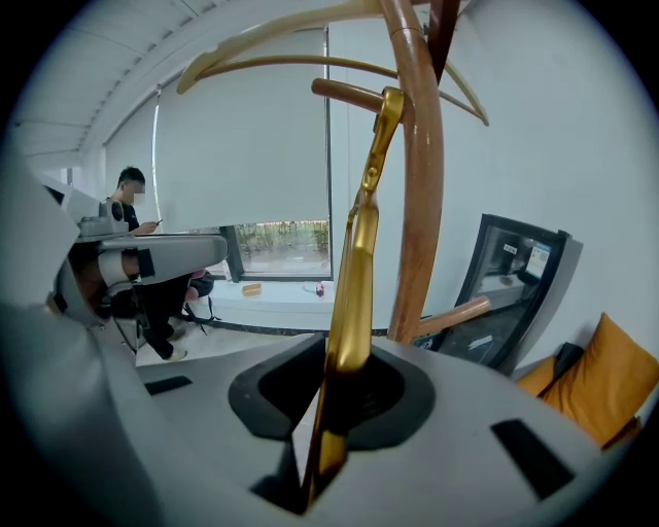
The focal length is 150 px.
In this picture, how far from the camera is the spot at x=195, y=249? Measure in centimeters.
approx. 9.1 centimeters
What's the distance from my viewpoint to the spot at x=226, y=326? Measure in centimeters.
approx. 123.8 centimeters
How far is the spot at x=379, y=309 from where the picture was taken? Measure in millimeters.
approx. 1120 millimeters
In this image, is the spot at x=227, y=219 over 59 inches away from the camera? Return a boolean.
false
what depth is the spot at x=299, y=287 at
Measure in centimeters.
approx. 123.8 centimeters
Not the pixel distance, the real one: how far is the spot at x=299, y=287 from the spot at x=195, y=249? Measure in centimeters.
approx. 118.5 centimeters
